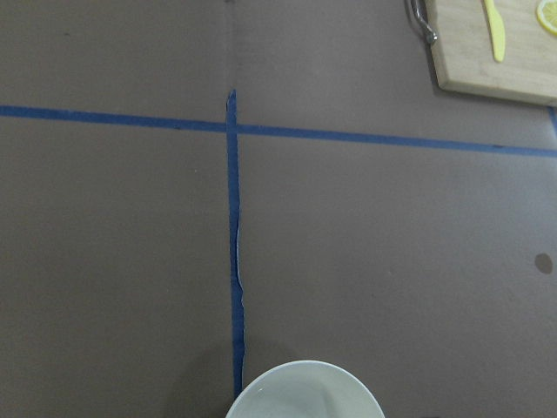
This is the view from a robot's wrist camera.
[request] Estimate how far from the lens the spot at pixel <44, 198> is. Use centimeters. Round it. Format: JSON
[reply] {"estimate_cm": 29}
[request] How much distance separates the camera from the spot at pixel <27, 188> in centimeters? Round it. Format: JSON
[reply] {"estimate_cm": 28}
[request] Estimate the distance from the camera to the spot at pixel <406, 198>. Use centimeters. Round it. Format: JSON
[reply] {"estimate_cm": 36}
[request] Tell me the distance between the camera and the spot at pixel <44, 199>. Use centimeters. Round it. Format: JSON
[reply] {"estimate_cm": 29}
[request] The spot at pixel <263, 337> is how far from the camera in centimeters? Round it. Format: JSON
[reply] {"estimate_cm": 29}
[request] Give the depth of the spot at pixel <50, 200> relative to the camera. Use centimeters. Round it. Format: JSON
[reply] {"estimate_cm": 29}
